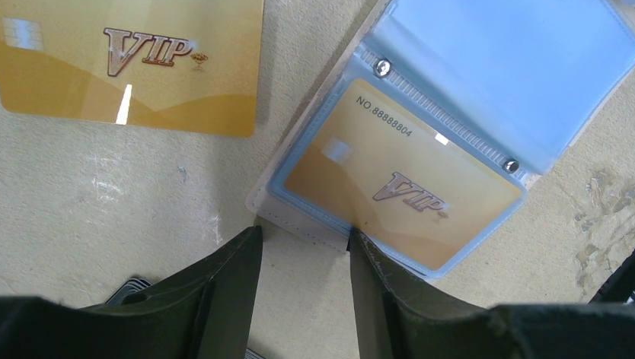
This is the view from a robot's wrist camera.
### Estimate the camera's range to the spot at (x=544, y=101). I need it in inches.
I'd estimate 5.2 in.

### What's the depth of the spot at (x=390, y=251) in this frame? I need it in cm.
It's about 15.3 cm away.

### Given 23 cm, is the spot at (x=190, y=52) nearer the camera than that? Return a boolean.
true

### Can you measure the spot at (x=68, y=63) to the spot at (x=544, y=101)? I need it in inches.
Best guess: 7.0 in.

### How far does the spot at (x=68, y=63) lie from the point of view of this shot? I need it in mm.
Approximately 110 mm.

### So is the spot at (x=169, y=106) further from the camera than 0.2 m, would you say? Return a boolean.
false

